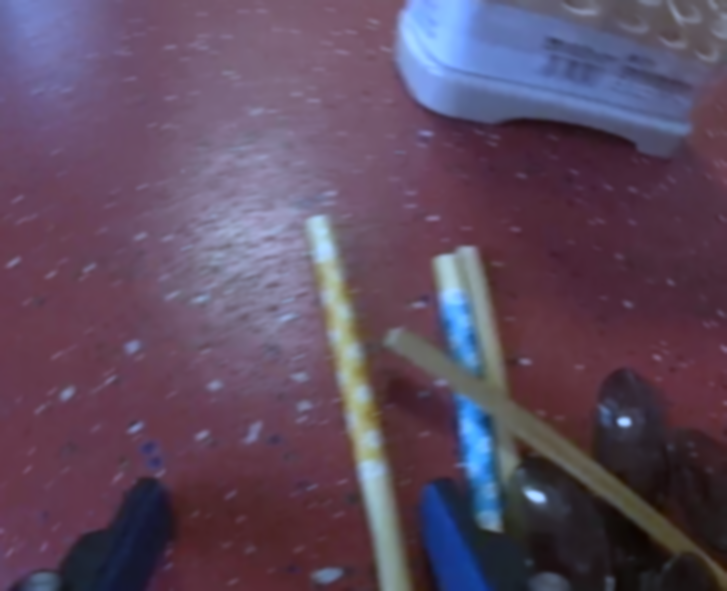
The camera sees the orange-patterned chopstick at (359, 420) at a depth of twelve centimetres.
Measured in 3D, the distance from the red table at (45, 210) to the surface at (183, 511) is twelve centimetres.
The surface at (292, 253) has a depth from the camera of fifteen centimetres.
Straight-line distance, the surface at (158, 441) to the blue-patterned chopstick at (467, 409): eight centimetres.
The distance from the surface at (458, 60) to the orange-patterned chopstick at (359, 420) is fourteen centimetres.
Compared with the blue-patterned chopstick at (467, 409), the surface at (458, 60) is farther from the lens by five centimetres.
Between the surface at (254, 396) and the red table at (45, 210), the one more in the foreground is the surface at (254, 396).
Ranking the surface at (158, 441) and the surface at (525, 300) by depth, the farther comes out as the surface at (525, 300).
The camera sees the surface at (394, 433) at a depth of thirteen centimetres.
